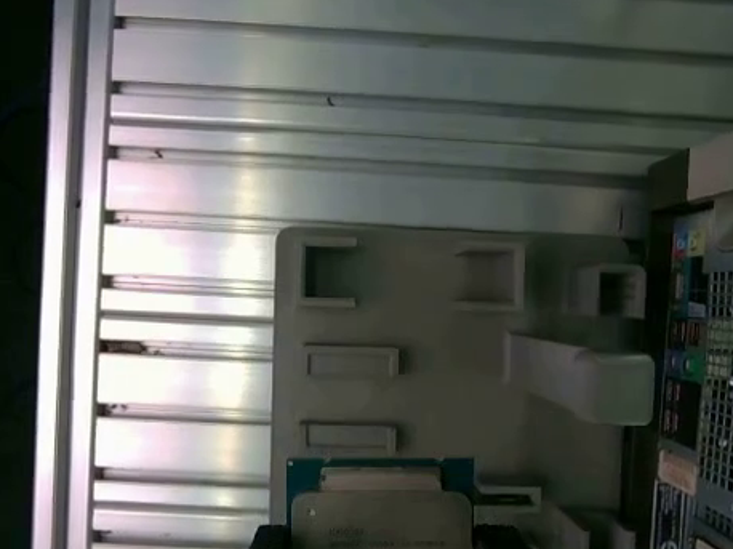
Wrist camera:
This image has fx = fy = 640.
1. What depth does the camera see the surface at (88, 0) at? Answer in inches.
15.4
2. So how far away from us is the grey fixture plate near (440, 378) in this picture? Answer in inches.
15.2
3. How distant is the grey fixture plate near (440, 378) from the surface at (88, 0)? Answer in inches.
12.5
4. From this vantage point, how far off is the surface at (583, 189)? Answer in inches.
15.8
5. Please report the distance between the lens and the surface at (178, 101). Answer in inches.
15.3
